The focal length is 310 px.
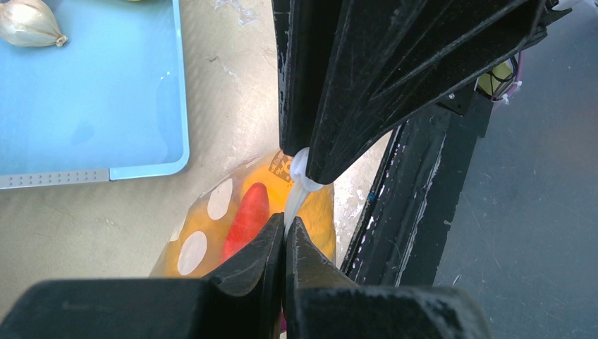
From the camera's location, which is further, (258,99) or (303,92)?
(258,99)

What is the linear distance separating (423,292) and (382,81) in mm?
61

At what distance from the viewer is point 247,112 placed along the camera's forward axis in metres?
0.379

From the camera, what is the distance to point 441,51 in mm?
78

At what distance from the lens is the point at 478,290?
0.407 metres

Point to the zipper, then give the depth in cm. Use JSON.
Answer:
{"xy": [295, 197], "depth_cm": 12.3}

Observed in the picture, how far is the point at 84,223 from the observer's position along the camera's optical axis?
31.6 centimetres

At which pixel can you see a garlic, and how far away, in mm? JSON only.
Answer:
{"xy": [28, 21], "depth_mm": 297}

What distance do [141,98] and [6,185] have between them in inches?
6.07

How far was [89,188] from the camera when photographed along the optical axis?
1.058 ft

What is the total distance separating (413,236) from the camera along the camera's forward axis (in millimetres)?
398

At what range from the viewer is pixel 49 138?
318mm

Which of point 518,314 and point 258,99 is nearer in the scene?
point 258,99

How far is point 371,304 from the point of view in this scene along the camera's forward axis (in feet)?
0.103

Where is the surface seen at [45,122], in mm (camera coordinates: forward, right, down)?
(320, -274, -51)

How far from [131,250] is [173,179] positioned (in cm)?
8.6

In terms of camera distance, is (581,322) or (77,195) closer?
(77,195)

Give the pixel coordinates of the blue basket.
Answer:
(180,85)

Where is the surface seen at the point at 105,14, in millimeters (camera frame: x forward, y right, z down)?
(353, -231, -183)

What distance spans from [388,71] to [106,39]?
0.389 meters
